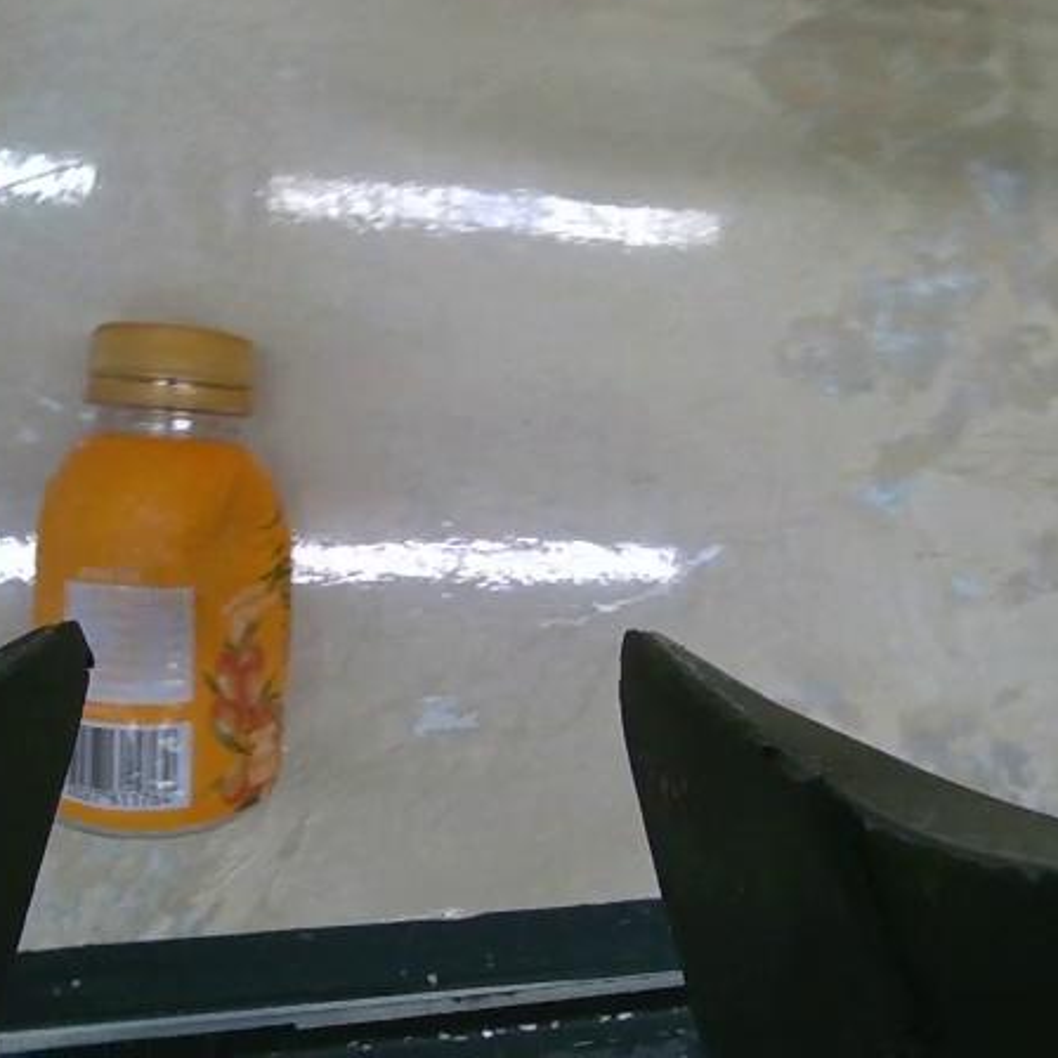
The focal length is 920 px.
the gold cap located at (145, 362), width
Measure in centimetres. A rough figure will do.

~2 centimetres

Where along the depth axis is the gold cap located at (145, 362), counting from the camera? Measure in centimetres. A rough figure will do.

~21 centimetres

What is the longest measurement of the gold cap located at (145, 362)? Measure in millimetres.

~38 millimetres

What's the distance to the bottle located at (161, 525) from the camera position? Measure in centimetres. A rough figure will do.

~20 centimetres

